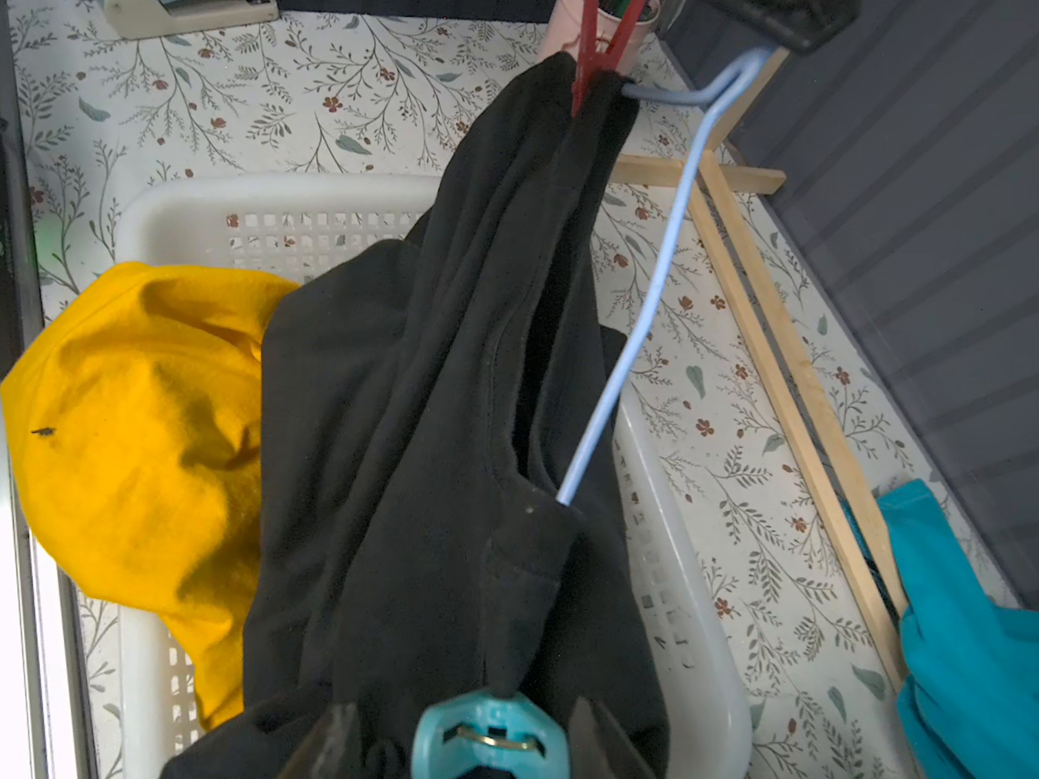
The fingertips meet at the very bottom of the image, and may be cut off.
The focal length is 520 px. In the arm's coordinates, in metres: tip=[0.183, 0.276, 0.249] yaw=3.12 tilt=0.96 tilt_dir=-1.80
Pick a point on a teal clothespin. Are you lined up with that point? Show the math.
Teal clothespin: at (487, 740)
Spot straight below the gripper: (440, 730)
Gap right in the image ≈ 0.011 m
Gap up in the image ≈ -0.002 m
Image right, in the arm's axes = (cos(yaw), sin(yaw)) = (cos(3.12), sin(3.12)) = (-1.000, 0.022)
Image up, in the arm's axes = (-sin(yaw), cos(yaw)) = (-0.022, -1.000)
Move = gap right * image right + gap up * image up = 0.011 * (-1.000, 0.022) + (-0.002) * (-0.022, -1.000) = (-0.011, 0.002) m
Target = tip + move = (0.183, 0.276) + (-0.011, 0.002) = (0.172, 0.278) m
Distance to move = sqrt((-0.011)^2 + 0.002^2) = 0.011 m
Lined up (within 0.02 m)? 0.011 < 0.02, so yes
